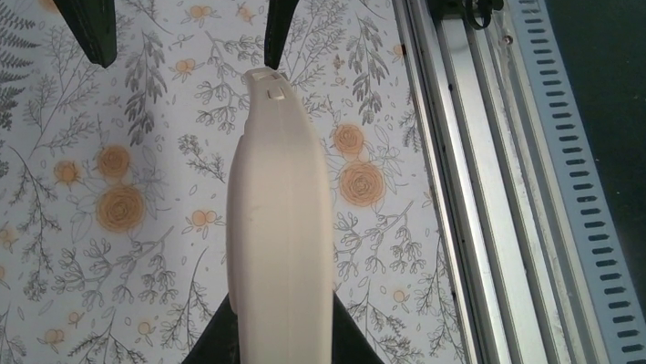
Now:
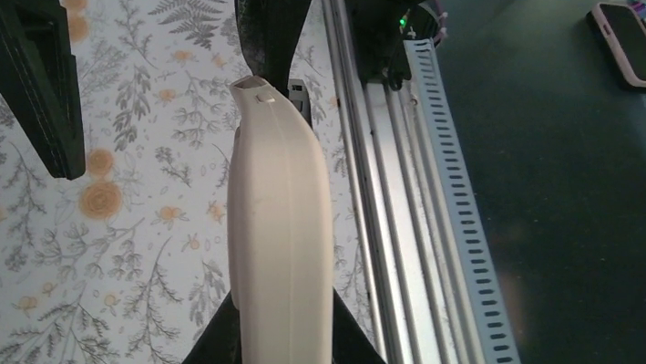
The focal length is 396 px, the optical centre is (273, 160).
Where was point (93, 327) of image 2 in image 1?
[129, 360]
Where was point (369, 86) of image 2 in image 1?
[444, 24]
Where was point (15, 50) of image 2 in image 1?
moved
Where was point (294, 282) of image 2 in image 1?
moved
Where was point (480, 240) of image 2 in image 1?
[605, 222]
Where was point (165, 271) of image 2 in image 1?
[204, 289]
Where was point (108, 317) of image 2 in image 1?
[145, 348]
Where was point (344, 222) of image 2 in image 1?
[421, 210]
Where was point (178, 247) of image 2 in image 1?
[216, 259]
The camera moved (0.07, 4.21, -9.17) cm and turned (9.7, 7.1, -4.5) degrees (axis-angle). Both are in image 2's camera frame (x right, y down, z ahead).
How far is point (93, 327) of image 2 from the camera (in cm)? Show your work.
Same point in image 1: (129, 360)
Lens distortion: small
Without the rotation = (129, 360) rotated by (-9.7, -7.1, 4.5) degrees = (29, 453)
Disparity in y = 453 - 327 = 126 px
Pixels from centre = 453 - 160 = 293 px
Depth = (focal length × move down - pixels from centre × move ahead) / disparity = (396 × 4.21 - 293 × (-9.17)) / 126 = (1667.16 - (-2686.81)) / 126 = 4353.97 / 126 = 34.6 cm
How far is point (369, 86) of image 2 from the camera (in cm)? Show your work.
Same point in image 1: (444, 24)
Lens distortion: small
Without the rotation = (444, 24) rotated by (-9.7, -7.1, 4.5) degrees = (390, 110)
Disparity in y = 110 - 86 = 24 px
Pixels from centre = 110 - 160 = -50 px
Depth = (focal length × move down - pixels from centre × move ahead) / disparity = (396 × 4.21 - (-50) × (-9.17)) / 24 = (1667.16 - 458.5) / 24 = 1208.66 / 24 = 50.4 cm
